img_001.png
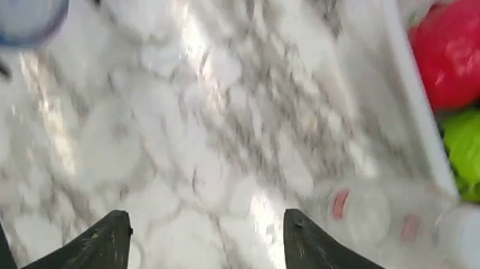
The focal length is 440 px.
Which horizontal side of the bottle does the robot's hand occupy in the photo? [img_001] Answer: left
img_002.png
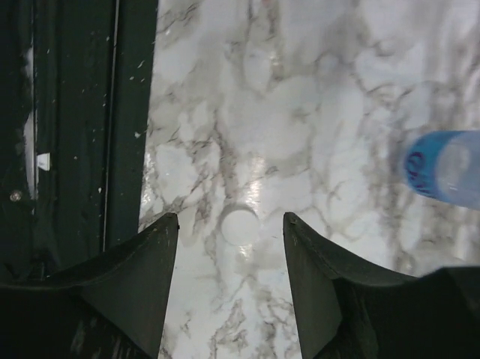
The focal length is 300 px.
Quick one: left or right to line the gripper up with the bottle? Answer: right
